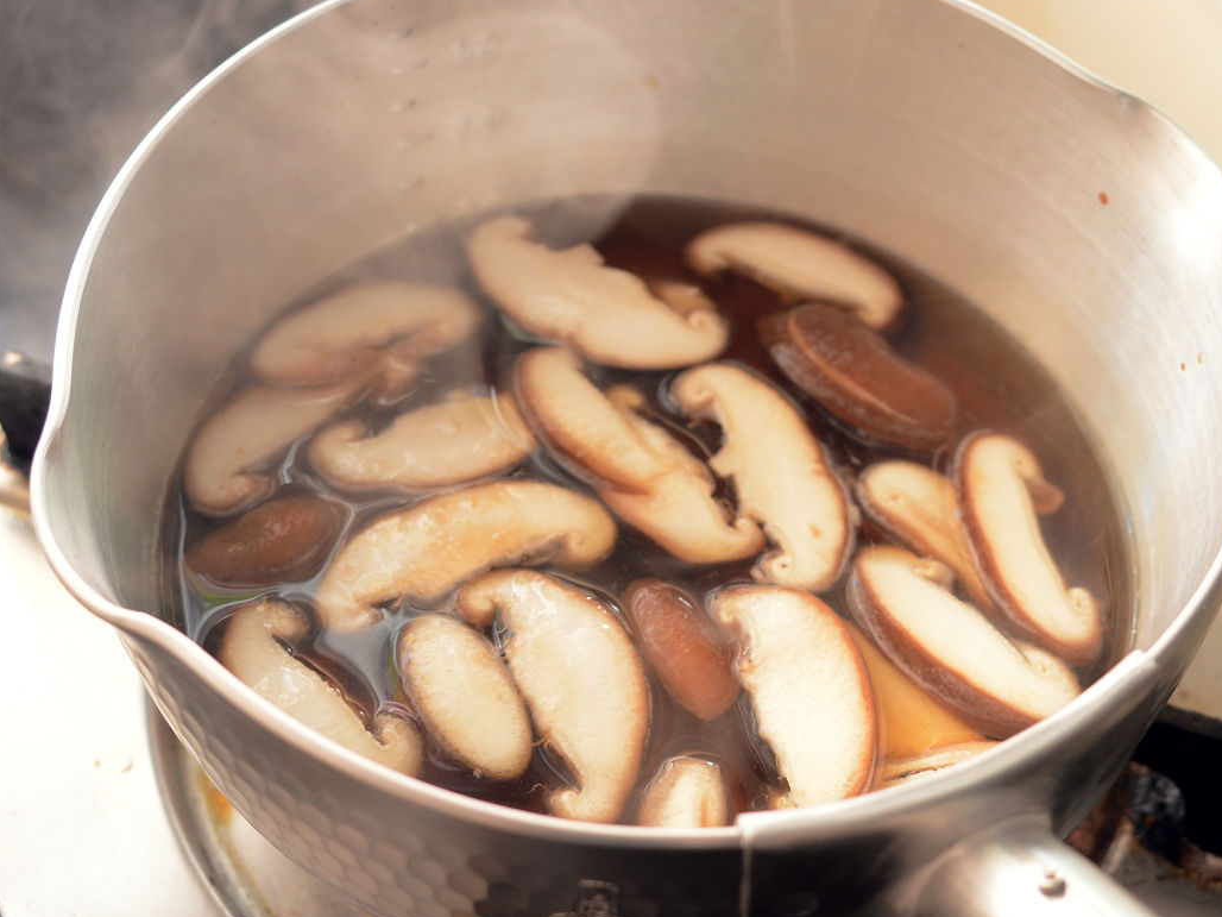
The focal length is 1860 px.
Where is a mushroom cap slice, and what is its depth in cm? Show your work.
Position in the image: (458, 546)
Endpoints: (319, 585), (600, 506)
Size in pixels = sqrt((600 - 319)**2 + (585 - 506)**2) = 292 px
Actual size ~ 4.8 cm
Depth = focal length * actual size / size in pixels = 1860 * 4.8 / 292 = 30.6 cm
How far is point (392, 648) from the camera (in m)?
0.291
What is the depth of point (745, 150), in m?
0.365
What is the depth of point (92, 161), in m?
0.388
